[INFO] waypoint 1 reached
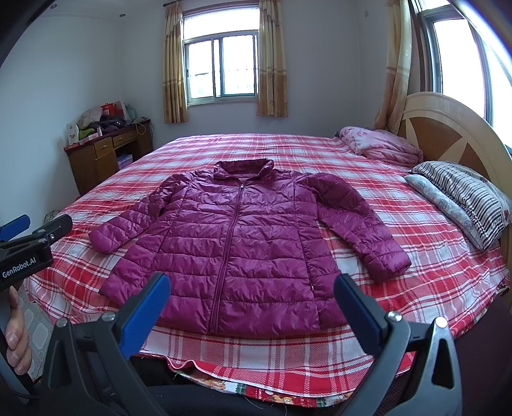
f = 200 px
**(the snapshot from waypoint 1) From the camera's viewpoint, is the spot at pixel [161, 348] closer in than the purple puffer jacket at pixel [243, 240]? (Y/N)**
Y

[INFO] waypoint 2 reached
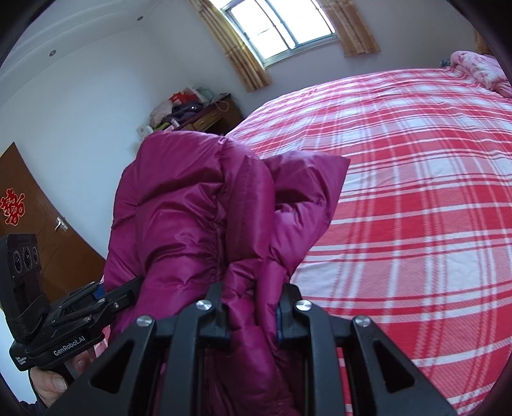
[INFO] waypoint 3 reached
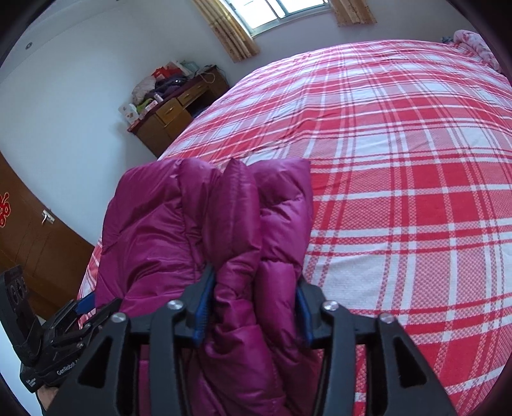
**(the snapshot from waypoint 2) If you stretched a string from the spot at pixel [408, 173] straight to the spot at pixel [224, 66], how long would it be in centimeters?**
221.6

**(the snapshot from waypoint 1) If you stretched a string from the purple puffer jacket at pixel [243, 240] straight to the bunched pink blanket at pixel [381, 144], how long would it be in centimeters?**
107.6

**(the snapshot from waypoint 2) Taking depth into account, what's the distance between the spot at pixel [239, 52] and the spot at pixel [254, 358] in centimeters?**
219.7

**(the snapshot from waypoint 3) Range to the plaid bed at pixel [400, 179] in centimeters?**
14.8

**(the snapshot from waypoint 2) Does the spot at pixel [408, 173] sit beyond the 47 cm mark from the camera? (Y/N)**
N

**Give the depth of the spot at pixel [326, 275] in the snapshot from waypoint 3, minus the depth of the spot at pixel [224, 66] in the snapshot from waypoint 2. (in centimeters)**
-151.1

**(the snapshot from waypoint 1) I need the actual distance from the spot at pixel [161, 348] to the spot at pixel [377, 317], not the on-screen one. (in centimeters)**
30.0

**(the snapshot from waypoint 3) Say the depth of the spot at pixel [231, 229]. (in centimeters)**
10.6

